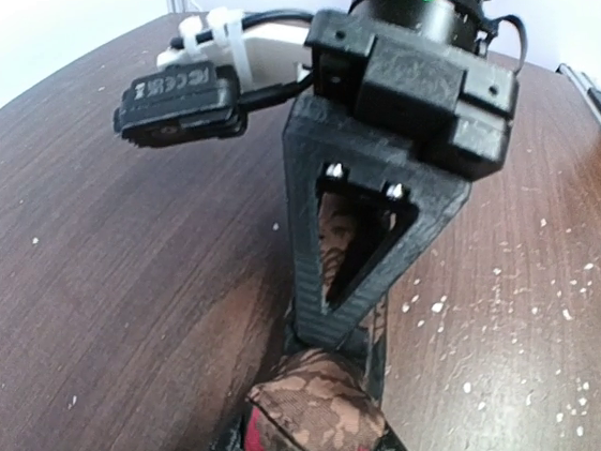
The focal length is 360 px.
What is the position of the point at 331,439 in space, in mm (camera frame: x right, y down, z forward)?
(7, 48, 71)

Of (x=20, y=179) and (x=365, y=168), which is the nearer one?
(x=365, y=168)

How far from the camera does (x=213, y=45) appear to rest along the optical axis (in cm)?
12.1

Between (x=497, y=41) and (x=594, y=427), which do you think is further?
(x=497, y=41)

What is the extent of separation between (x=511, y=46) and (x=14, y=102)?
0.724m

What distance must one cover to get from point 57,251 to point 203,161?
0.109 metres

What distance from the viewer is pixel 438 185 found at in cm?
11.2

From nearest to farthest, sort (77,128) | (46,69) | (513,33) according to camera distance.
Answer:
(77,128) < (46,69) < (513,33)

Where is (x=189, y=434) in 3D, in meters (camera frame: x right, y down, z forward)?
(-0.042, 0.078, 0.115)

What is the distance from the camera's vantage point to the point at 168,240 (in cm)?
18.3

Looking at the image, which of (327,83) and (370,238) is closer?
(327,83)

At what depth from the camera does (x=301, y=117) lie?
11.4 cm

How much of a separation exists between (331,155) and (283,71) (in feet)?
0.158

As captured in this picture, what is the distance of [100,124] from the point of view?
27.7 centimetres

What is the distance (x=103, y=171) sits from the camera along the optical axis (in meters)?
0.227

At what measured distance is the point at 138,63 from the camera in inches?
15.10

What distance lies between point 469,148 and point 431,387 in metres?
0.094

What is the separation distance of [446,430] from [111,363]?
14.0cm

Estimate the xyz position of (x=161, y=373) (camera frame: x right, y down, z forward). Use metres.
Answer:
(-0.057, 0.060, 0.132)

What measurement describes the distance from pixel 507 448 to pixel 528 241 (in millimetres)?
121

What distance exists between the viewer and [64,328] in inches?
5.65

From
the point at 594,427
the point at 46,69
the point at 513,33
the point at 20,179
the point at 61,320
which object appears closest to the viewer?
the point at 594,427

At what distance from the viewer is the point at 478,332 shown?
0.475 ft
